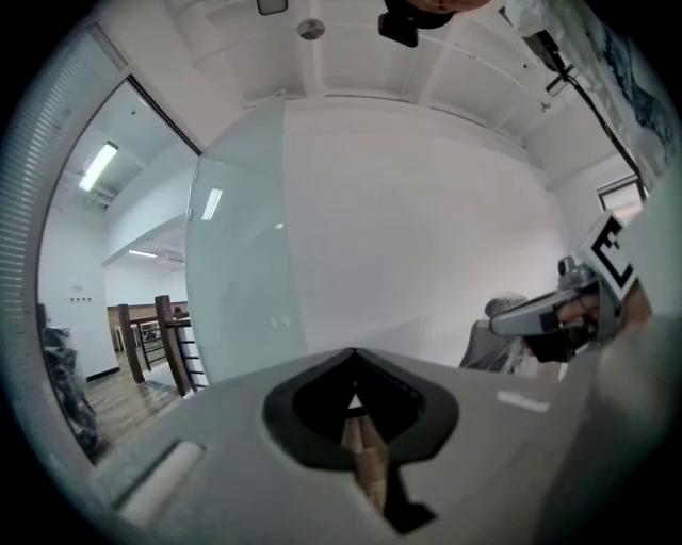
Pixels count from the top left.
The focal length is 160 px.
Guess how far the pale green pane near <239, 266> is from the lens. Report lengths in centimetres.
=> I'd say 60.3 centimetres.
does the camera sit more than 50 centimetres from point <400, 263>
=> Yes.
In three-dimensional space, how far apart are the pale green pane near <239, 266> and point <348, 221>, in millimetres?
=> Around 748 millimetres, point to point.
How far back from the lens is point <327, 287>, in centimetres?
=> Estimated at 104.2 centimetres.
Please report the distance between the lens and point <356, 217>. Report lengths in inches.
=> Maybe 43.0 inches.
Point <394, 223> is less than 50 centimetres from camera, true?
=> No.
